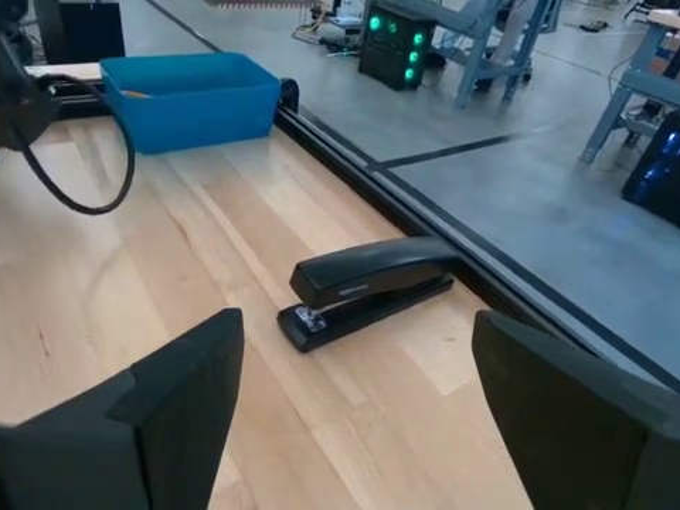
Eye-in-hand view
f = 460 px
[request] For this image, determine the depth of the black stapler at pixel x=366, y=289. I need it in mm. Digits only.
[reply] 329
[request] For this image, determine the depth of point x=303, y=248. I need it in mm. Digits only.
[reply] 415
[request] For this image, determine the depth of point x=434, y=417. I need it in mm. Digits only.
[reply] 300
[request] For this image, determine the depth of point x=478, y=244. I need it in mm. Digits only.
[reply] 1996
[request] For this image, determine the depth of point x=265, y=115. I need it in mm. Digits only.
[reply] 548
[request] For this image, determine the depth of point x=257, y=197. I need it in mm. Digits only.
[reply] 466
